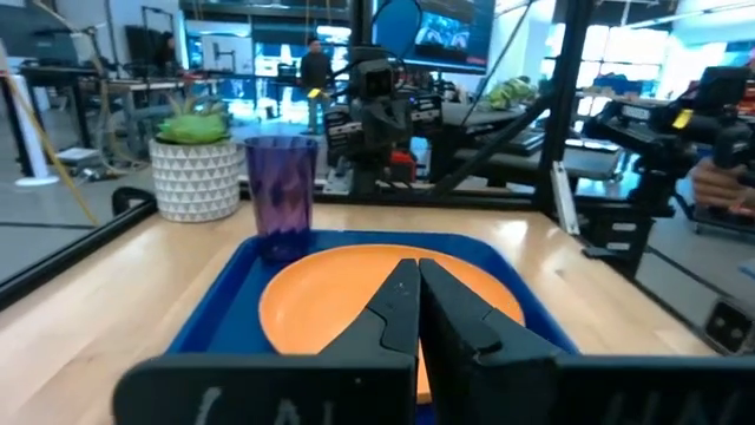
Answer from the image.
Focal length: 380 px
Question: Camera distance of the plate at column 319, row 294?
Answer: 43.3 centimeters

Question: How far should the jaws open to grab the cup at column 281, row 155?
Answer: 7.3 centimeters

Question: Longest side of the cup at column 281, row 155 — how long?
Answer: 16.3 centimeters

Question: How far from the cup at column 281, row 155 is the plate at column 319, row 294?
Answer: 16.9 centimeters

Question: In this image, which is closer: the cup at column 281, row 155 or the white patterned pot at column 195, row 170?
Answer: The cup

